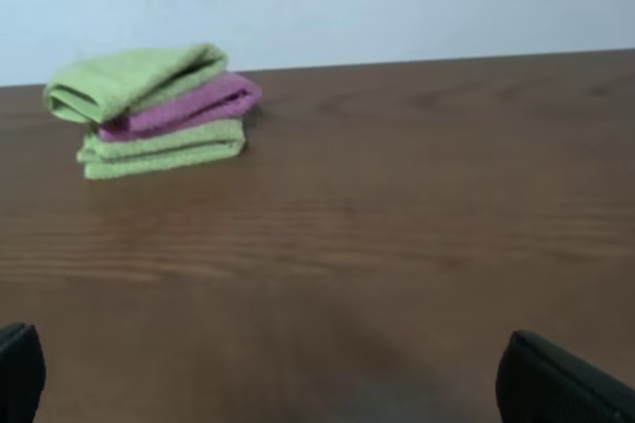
Tell me how long the cloth @ column 120, row 83 is, end to end.
1. 11.9cm 2. 17.8cm
2
What distance is there between the purple towel @ column 229, row 92 and the cloth @ column 120, row 83?
1. 10.6cm 2. 21.6cm
1
